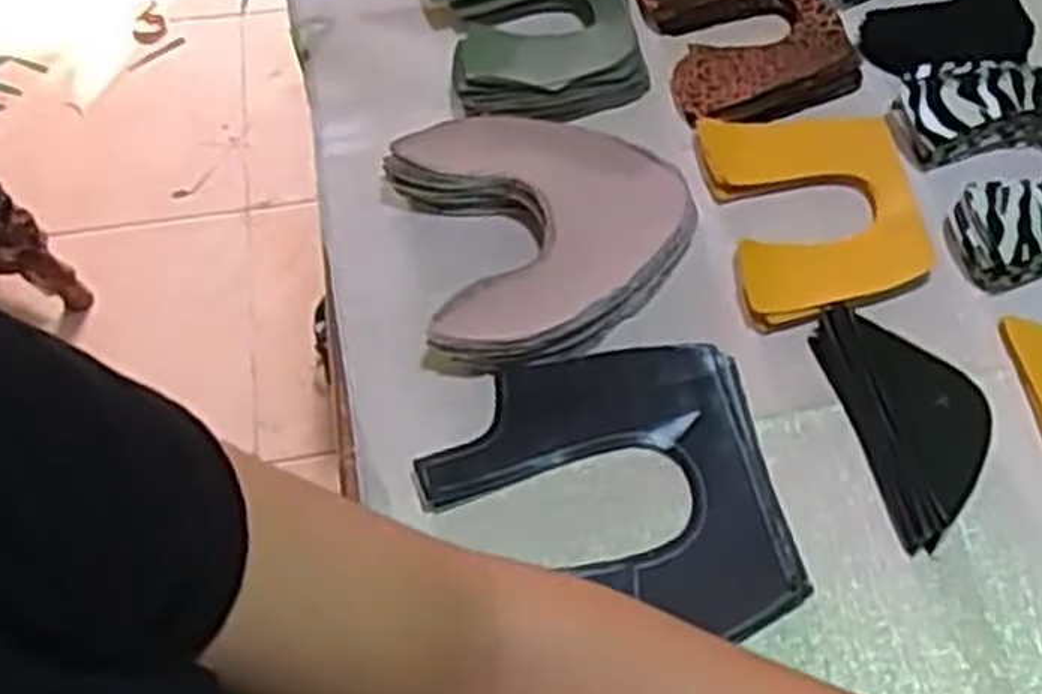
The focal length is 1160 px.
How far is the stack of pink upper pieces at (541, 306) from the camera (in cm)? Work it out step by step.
Edge pixels: (388, 184), (689, 186)
Physical span: about 18.4 cm
Span in pixels = sqrt((689 - 388)^2 + (186 - 184)^2) = 301 px
Depth = focal length * physical span / span in pixels = 1160 * 18.4 / 301 = 70.9 cm
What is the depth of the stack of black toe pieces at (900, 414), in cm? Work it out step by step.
Edge pixels: (831, 308), (939, 543)
Physical span: about 14.9 cm
Span in pixels = sqrt((939 - 831)^2 + (543 - 308)^2) = 259 px
Depth = focal length * physical span / span in pixels = 1160 * 14.9 / 259 = 66.7 cm
